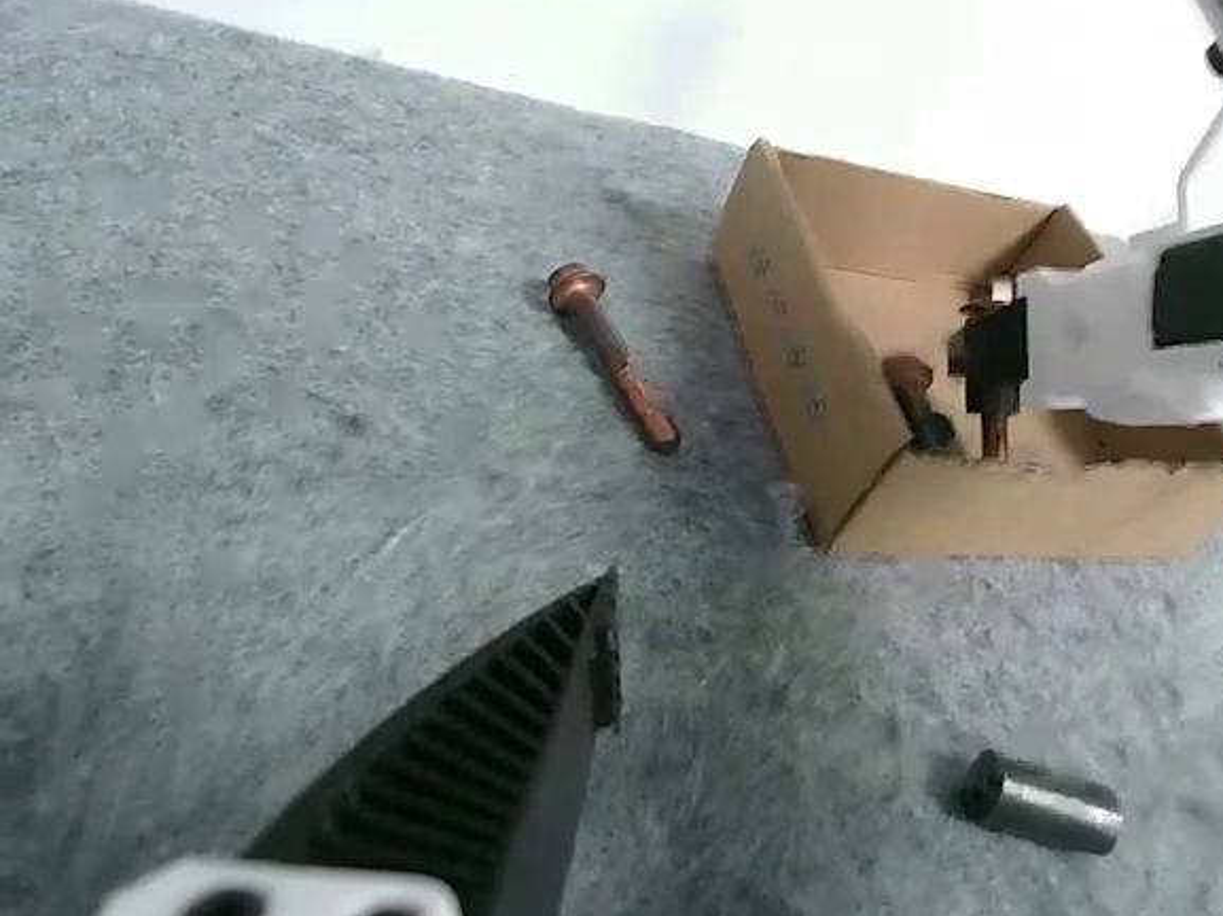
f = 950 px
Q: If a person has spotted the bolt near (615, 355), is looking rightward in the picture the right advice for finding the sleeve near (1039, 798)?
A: yes
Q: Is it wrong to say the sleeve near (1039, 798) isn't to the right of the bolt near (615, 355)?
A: yes
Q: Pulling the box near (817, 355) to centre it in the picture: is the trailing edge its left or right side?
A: right
